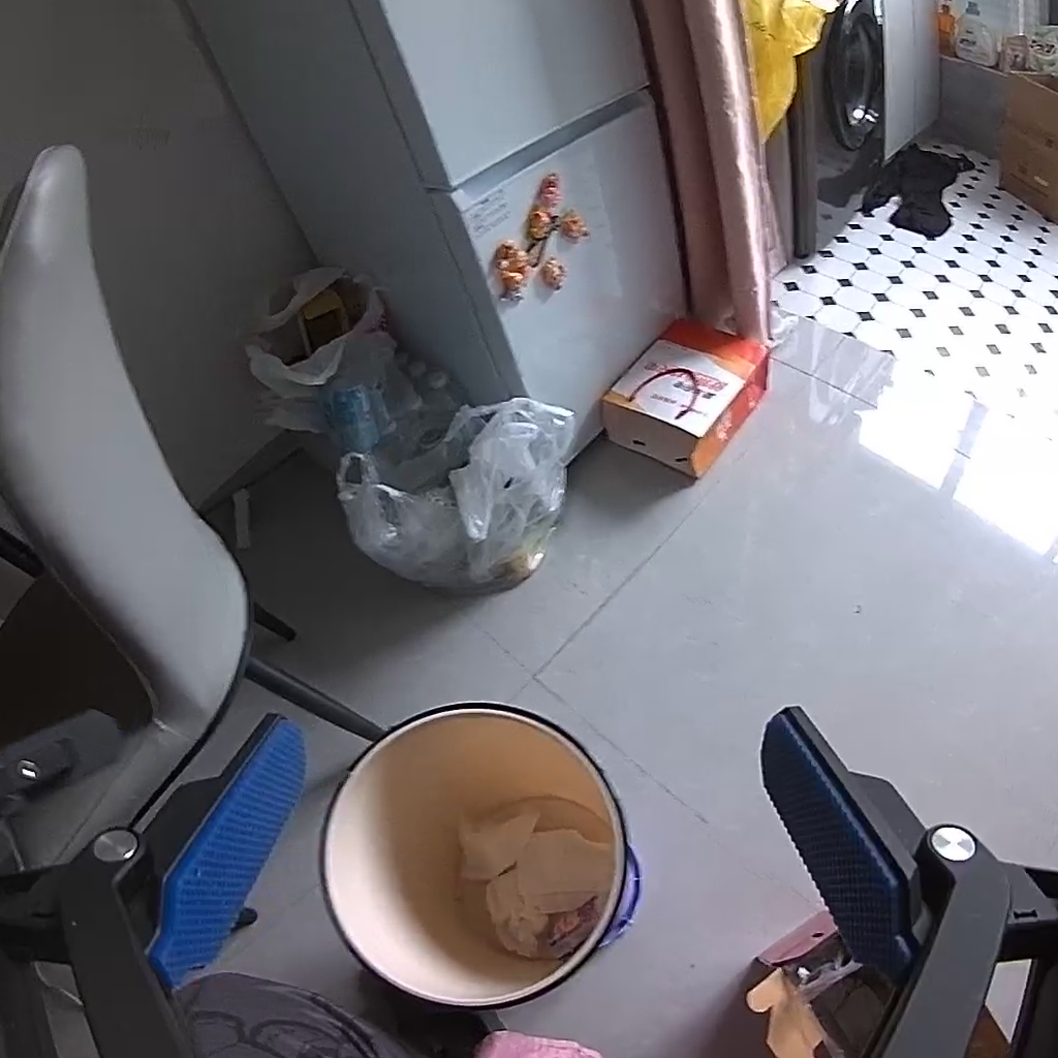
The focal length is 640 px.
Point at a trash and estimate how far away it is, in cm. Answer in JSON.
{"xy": [464, 515], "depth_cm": 89.7}
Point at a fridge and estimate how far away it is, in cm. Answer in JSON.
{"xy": [412, 10], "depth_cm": 51.6}
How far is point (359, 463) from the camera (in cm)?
94.0
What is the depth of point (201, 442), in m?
1.169
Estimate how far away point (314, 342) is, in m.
1.035
